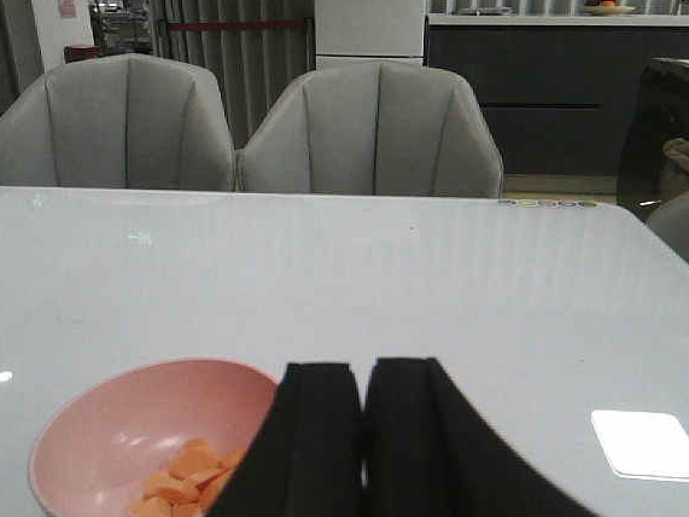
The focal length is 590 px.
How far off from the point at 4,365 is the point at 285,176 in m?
0.697

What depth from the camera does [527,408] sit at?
0.432 metres

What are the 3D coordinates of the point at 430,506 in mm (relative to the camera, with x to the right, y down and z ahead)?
(11, 32, 77)

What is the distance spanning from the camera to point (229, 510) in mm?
71

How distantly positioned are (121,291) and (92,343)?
99 millimetres

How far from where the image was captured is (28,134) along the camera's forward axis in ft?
3.724

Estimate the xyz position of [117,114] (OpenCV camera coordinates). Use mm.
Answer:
(-454, -289, 1194)

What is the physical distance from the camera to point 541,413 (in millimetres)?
428

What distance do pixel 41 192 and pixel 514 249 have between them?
69.5cm

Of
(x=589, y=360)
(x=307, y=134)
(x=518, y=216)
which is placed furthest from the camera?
(x=307, y=134)

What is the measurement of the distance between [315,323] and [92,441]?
0.766ft

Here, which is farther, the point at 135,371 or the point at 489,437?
the point at 135,371

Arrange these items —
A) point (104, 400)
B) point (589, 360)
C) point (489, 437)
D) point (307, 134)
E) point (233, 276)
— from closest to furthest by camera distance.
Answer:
point (489, 437)
point (104, 400)
point (589, 360)
point (233, 276)
point (307, 134)

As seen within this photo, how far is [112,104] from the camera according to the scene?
1189mm

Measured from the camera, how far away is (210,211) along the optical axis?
0.824 metres

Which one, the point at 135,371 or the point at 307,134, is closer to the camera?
the point at 135,371

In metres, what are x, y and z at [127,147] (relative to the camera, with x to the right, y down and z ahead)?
(-0.439, -0.224, 1.206)

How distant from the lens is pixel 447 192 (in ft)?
3.572

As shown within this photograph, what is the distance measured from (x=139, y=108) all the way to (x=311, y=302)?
788mm

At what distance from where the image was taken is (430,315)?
0.557 meters

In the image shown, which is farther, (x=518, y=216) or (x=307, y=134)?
(x=307, y=134)

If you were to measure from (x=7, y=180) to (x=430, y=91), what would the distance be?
805 millimetres

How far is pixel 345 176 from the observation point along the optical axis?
116.6 centimetres
